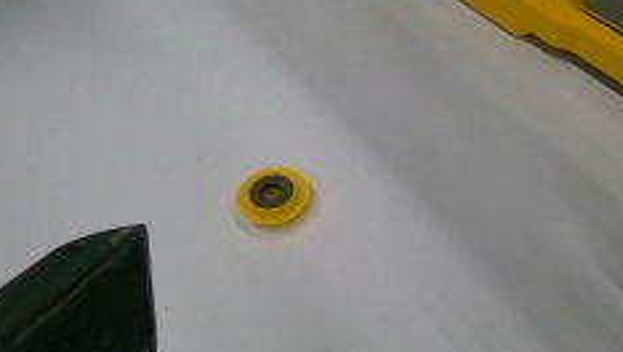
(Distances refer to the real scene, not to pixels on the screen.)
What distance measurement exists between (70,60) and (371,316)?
0.221 m

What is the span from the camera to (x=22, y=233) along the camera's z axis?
247 mm

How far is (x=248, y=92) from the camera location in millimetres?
291

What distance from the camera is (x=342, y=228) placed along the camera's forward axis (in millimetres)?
229

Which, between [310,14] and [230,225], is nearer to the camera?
[230,225]

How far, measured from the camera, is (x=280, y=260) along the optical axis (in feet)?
0.729

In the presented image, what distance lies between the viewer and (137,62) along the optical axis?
12.43 inches

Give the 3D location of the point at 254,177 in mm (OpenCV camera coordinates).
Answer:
(-23, 1, 243)

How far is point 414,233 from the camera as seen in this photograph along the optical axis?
0.730 ft

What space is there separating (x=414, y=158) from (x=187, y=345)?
4.65 inches

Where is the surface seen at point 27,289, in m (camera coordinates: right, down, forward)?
(-0.034, 0.014, 0.073)

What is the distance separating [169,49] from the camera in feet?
1.055

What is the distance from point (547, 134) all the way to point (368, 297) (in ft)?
0.371

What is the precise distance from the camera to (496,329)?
0.192m

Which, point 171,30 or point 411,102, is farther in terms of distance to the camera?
point 171,30

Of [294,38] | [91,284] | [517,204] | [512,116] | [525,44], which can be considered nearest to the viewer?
[91,284]

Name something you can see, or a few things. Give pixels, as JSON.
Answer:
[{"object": "ring", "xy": [272, 196]}]

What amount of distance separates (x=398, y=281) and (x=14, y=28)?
0.272 metres
